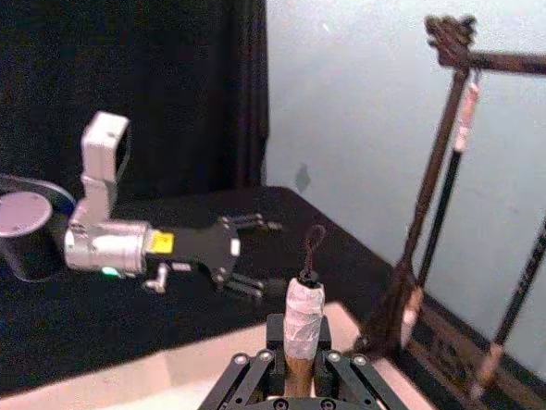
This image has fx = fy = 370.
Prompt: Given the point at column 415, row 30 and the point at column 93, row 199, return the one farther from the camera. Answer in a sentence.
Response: I'd go with the point at column 415, row 30.

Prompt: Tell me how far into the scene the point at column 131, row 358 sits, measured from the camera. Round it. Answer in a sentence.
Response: I'd estimate 41 centimetres.

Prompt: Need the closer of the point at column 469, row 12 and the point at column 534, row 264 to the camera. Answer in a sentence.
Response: I'd say the point at column 534, row 264.

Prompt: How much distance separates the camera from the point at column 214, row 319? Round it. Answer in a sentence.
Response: It's about 48 centimetres away.

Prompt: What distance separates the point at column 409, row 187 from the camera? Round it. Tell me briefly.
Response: Estimated at 57 centimetres.

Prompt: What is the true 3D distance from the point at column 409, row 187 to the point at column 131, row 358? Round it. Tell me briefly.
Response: ~45 centimetres

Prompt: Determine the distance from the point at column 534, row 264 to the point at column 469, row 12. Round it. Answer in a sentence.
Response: I get 34 centimetres.

